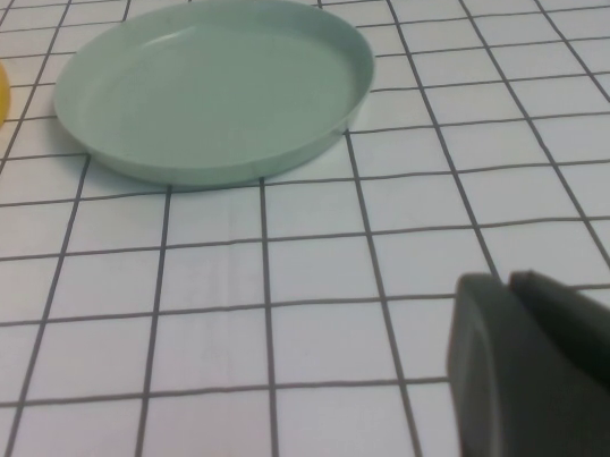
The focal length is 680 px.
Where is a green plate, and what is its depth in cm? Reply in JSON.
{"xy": [214, 83], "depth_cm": 42.1}
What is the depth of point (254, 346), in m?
0.271
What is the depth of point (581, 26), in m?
0.462
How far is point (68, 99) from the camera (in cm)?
40.0
